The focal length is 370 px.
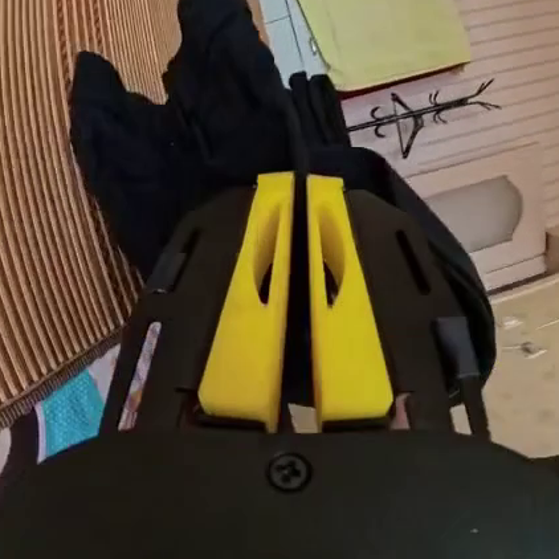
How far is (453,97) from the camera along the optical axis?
2.62 m

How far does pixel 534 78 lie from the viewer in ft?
8.14

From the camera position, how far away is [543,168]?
2694 millimetres

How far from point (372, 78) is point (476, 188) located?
127.5 centimetres

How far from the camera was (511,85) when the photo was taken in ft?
8.29

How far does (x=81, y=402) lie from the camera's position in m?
0.28

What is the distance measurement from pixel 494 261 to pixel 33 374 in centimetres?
335.8

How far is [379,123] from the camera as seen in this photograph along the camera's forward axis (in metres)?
2.66

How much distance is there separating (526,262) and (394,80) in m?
1.98

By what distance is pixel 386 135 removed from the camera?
2774 mm

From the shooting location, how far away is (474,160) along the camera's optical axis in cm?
269.6

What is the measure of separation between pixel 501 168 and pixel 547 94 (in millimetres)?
894

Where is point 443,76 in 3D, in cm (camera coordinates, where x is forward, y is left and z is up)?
(257.4, -136.7, 162.6)

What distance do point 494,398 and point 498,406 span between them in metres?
0.05

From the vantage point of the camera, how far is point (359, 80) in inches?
93.55

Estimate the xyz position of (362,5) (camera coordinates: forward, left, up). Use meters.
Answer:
(2.183, -0.600, 1.969)

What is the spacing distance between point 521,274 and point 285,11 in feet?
9.66

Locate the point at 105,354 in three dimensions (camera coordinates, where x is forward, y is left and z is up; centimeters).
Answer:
(31.6, 15.2, -7.2)
